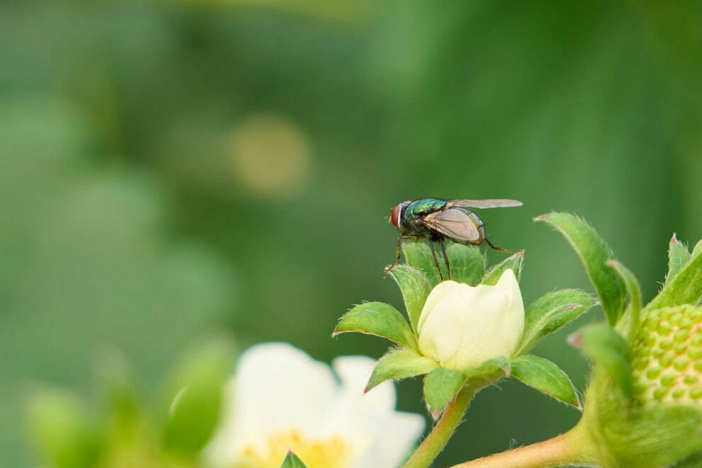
* **distance camera to the white strawberry flower:** 0.15 metres
